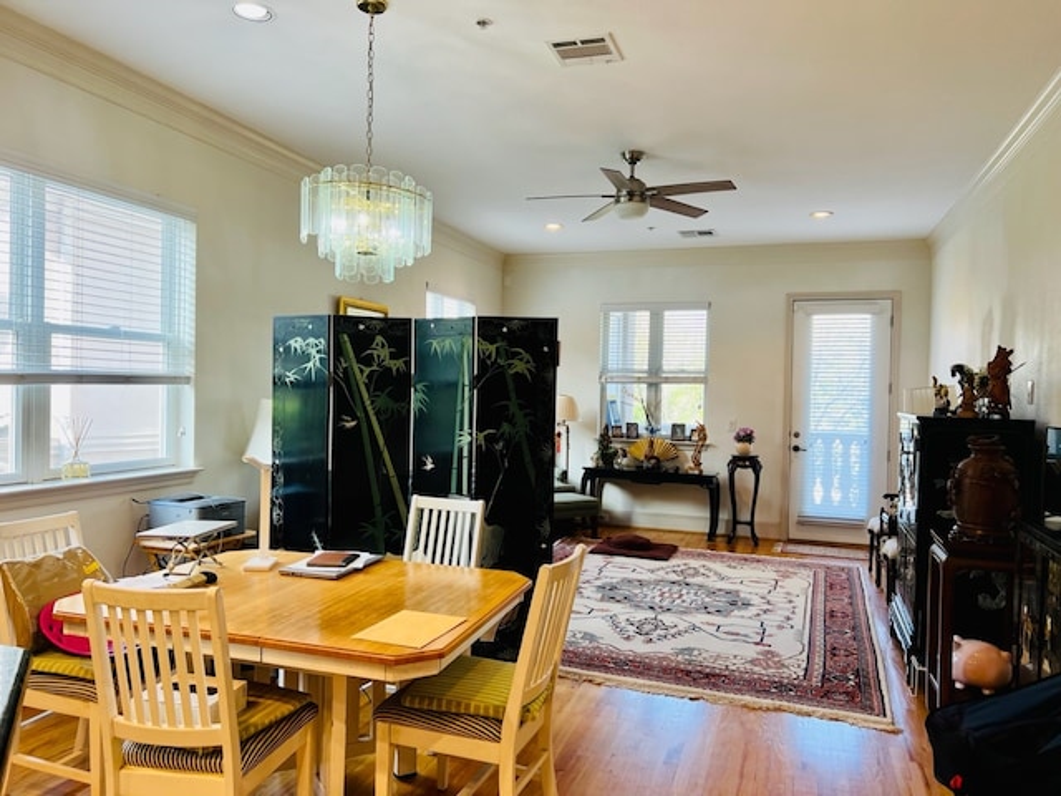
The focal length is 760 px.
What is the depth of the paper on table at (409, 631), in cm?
216.0
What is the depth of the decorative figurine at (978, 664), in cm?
298.6
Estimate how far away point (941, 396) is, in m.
4.33
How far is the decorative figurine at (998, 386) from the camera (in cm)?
373.4
